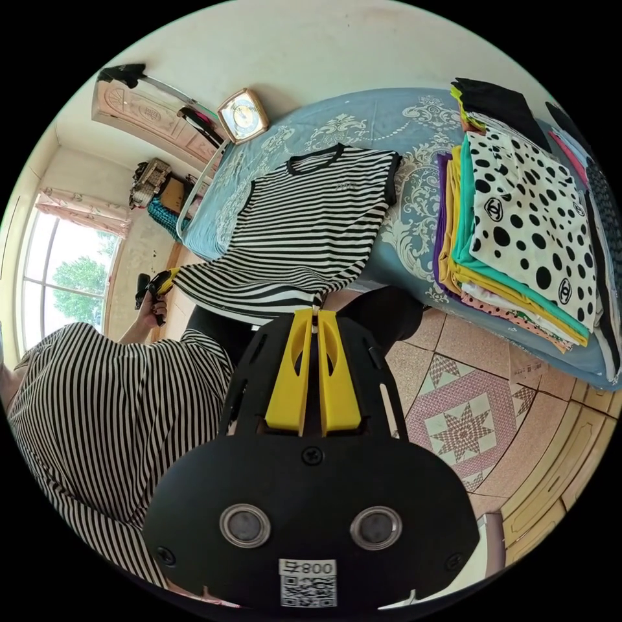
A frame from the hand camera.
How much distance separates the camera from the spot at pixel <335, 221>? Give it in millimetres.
436 millimetres.
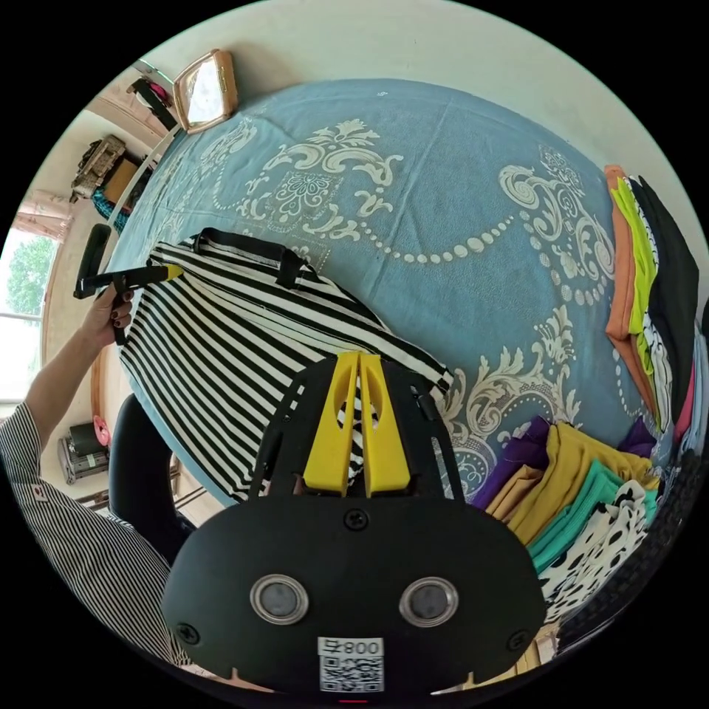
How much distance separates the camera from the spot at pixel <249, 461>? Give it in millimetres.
242 millimetres.
